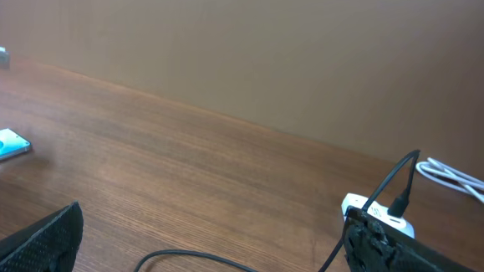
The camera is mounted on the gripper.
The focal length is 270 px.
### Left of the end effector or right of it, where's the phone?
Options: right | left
left

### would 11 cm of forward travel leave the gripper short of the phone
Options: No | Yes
Yes

